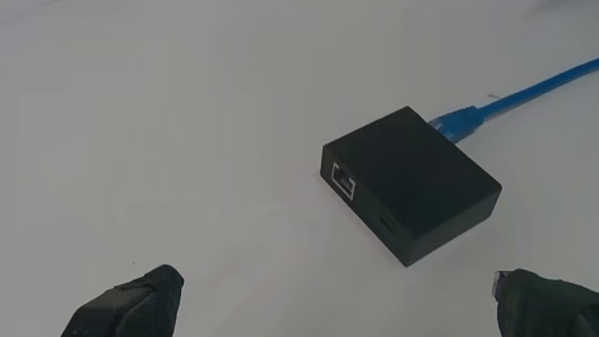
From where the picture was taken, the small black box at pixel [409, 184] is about 19.8 centimeters away.
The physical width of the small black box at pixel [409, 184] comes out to 5.8 centimeters.
